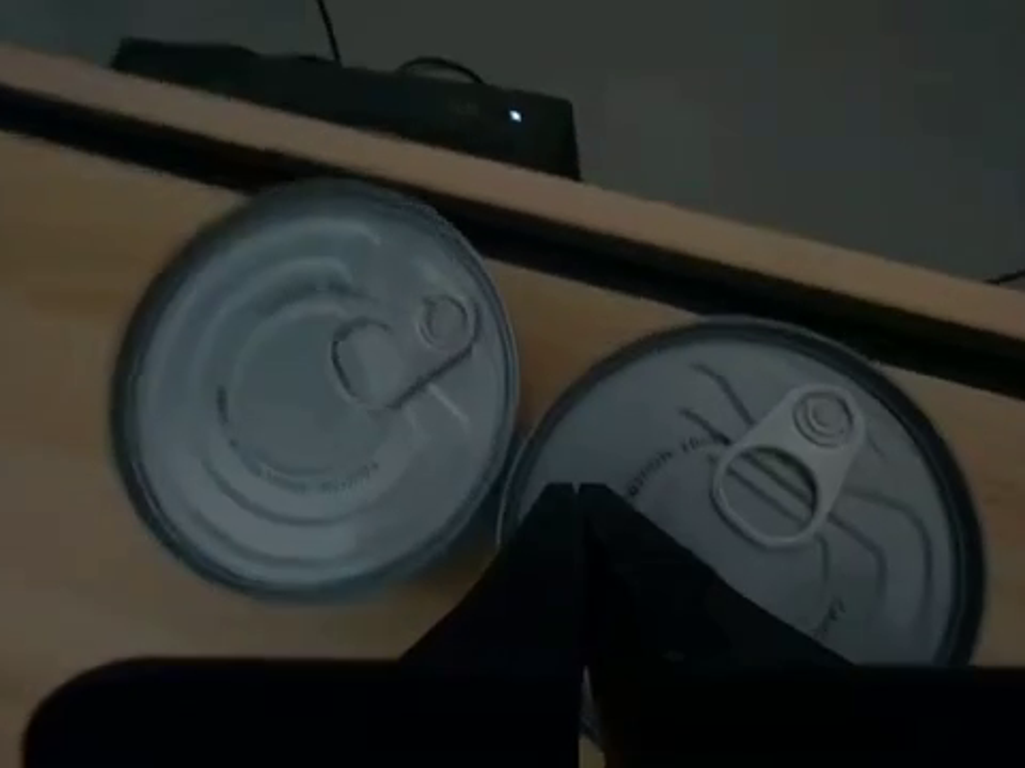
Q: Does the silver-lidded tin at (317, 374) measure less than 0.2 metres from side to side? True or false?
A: true
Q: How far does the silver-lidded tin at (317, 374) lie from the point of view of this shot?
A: around 14.5 centimetres
